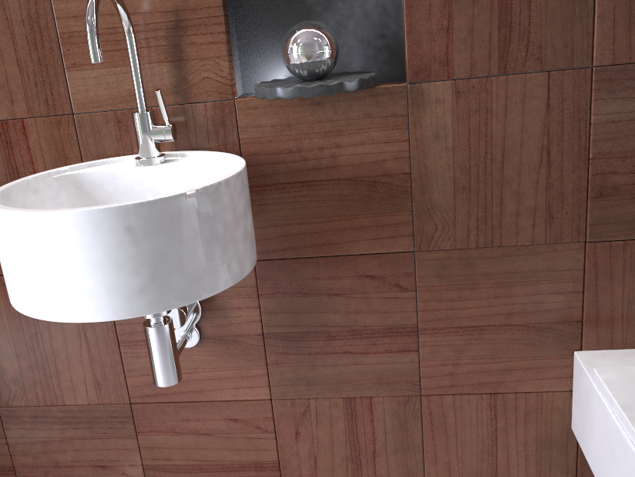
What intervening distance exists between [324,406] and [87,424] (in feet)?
1.77

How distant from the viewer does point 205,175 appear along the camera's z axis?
1230 mm

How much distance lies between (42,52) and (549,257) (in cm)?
103

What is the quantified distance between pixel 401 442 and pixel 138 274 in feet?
2.54

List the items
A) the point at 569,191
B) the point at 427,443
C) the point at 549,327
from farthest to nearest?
the point at 427,443, the point at 549,327, the point at 569,191

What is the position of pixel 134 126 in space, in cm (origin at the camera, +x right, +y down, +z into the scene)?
(-33, -20, 123)

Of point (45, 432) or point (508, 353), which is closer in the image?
point (508, 353)

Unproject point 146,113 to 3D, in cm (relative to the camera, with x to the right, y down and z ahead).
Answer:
(-31, -22, 122)

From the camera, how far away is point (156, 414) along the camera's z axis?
4.89 ft

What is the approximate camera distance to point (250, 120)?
4.18 ft

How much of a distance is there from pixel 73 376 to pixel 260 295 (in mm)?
470

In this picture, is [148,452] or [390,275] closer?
[390,275]

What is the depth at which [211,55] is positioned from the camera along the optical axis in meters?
1.24

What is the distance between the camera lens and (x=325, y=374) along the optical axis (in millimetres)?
1428

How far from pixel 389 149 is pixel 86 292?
2.00ft

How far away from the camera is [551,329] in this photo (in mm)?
1358

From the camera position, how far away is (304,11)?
1.32m

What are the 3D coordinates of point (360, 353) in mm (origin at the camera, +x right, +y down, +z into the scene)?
(88, 236, 1407)

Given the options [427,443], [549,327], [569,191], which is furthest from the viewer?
[427,443]

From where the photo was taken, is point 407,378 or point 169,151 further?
point 407,378

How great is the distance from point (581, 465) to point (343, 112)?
89 cm

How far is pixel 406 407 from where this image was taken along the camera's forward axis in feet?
4.71

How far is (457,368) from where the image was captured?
140 cm
